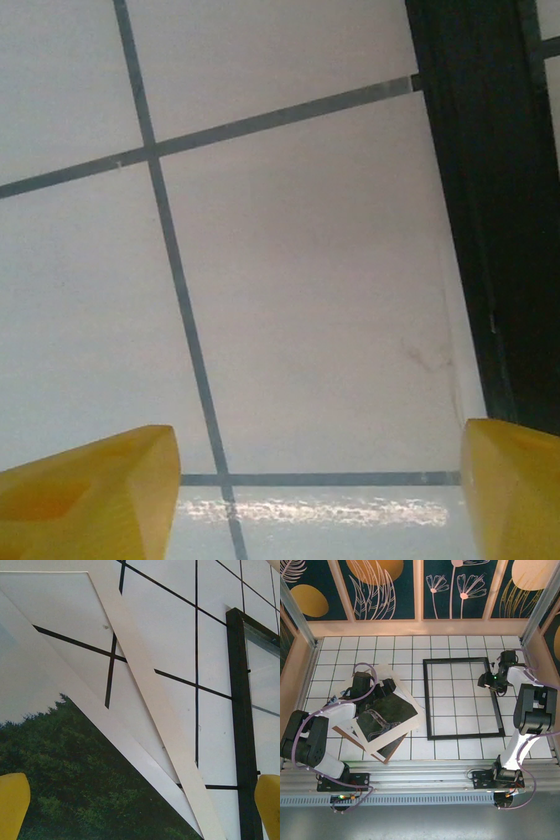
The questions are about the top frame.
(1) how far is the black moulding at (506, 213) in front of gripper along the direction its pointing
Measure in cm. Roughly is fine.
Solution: The black moulding at (506, 213) is 4 centimetres ahead.
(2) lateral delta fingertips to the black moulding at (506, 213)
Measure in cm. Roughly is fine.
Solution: It comes to 4 centimetres right.
